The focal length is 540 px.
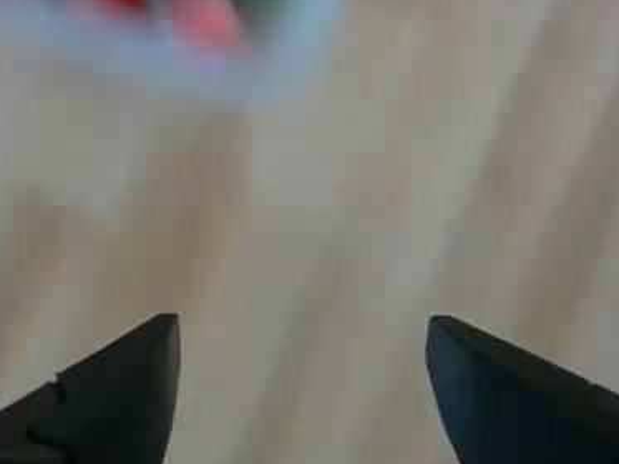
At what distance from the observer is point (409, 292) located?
0.244m

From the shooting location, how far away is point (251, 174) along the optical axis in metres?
0.227

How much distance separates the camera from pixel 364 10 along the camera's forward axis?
0.775 feet

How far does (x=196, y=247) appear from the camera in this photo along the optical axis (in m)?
0.222

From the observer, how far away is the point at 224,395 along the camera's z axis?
225mm

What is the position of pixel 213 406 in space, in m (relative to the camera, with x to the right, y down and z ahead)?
(-0.041, 0.075, 0.224)

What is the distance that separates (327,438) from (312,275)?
72 mm

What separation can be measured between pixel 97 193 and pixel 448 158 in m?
0.153

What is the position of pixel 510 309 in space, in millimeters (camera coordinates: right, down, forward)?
(91, 36, 256)

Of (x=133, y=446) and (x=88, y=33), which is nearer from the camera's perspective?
(x=133, y=446)

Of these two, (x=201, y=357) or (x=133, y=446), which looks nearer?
(x=133, y=446)

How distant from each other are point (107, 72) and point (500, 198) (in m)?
0.180

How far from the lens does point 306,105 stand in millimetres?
231

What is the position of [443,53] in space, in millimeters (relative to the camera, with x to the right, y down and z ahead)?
(58, -79, 246)

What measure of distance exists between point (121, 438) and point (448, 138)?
210mm

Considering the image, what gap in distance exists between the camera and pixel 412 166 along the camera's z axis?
244 millimetres

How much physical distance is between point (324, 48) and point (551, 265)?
5.69 inches

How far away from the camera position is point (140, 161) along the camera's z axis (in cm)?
21.5

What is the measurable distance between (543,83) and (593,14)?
41 millimetres

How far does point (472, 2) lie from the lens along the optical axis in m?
0.248

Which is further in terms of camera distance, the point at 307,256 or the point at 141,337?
the point at 307,256
